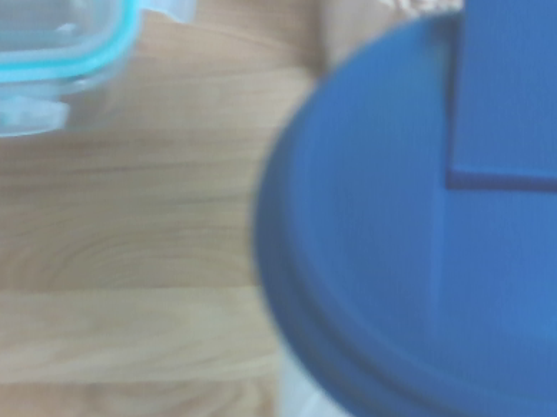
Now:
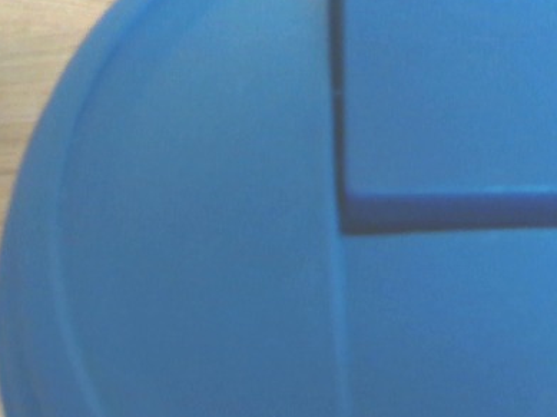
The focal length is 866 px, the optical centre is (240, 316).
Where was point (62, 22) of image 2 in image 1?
[206, 53]
